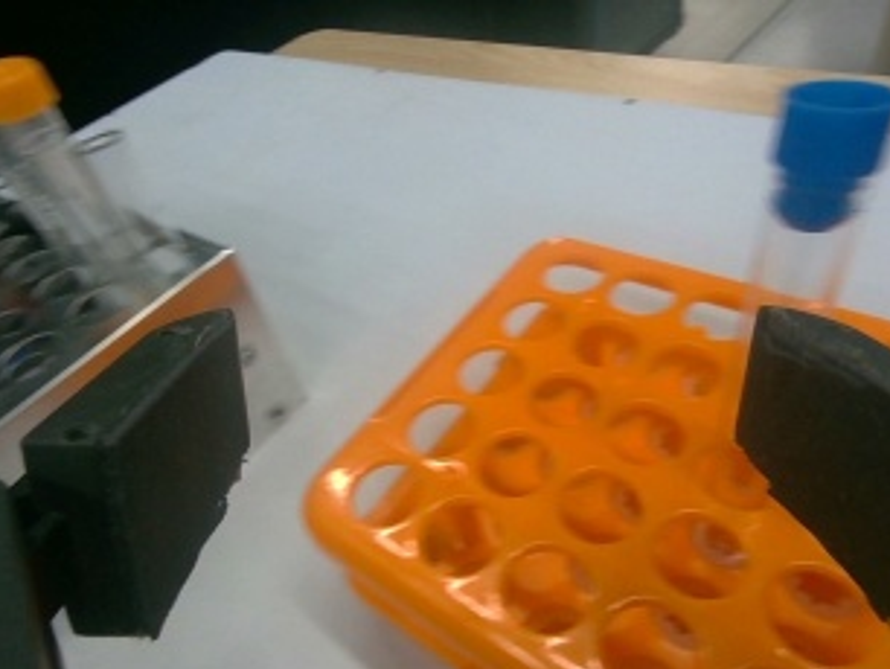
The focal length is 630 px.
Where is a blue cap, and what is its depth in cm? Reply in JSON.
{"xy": [839, 114], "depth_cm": 9.1}
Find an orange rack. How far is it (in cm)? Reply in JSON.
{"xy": [545, 516], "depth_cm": 14.0}
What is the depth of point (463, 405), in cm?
16.7
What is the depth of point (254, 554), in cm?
20.5
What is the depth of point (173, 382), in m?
0.076
